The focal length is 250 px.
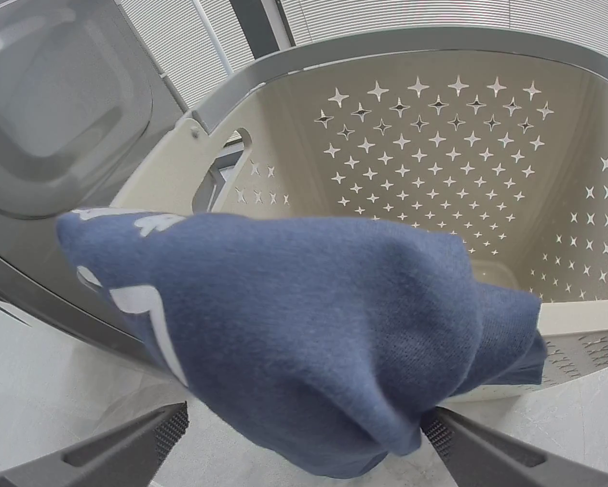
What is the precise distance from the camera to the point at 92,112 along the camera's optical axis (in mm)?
226

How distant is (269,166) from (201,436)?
0.422 m

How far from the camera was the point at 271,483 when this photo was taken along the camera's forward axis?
254mm

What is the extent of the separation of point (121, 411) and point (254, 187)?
21.63 inches

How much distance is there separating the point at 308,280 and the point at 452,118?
27.2cm

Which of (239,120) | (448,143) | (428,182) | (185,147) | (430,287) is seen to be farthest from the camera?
(428,182)

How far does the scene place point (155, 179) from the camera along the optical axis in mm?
126

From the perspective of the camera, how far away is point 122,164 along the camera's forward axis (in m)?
0.271

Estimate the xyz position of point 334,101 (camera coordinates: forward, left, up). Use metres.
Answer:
(0.244, -0.032, 0.147)

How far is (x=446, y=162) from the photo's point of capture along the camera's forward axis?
268mm

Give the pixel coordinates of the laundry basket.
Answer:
[430, 41]

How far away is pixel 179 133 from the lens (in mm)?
149

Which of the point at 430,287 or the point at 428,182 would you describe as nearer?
the point at 430,287

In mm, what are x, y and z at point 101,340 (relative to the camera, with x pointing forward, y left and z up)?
(221, 231, -102)

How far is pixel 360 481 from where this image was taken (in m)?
0.232

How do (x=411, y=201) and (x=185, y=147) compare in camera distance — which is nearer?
(x=185, y=147)

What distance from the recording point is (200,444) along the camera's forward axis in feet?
1.019

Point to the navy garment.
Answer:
[315,316]

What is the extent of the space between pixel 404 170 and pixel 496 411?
1.119ft
